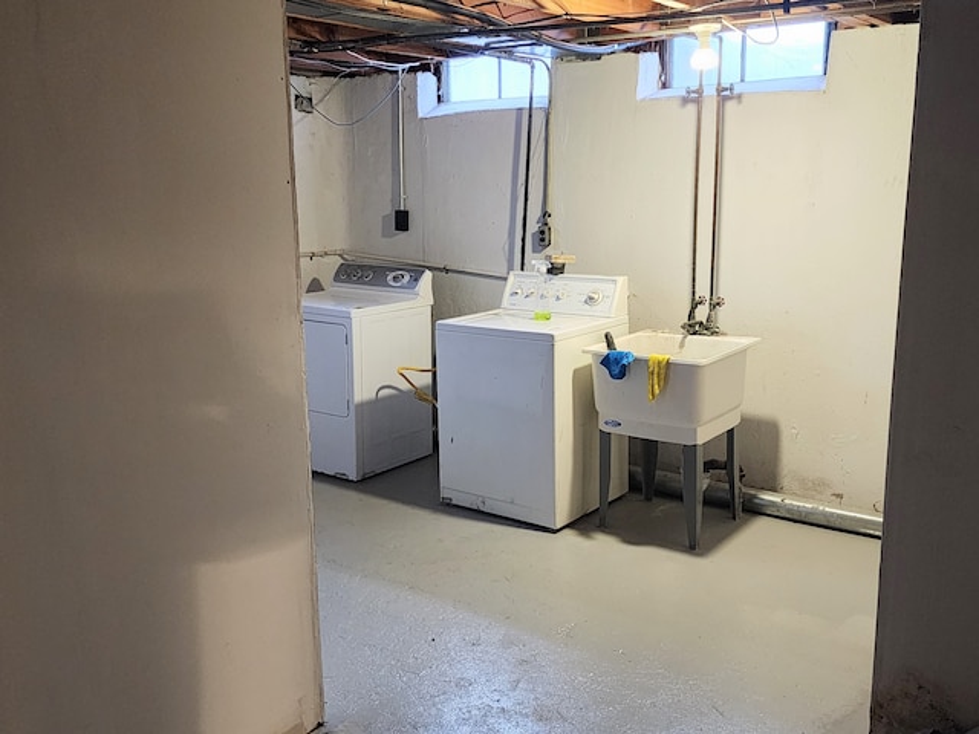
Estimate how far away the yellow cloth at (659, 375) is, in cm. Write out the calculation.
Edge pixels: (656, 354), (653, 401)
Real size ≈ 16.6 cm
Size in pixels = √((656 - 653)² + (401 - 354)²) = 47 px
Focal length ≈ 910 px
Depth = focal length · real size / size in pixels = 910 · 16.6 / 47 = 321.4 cm
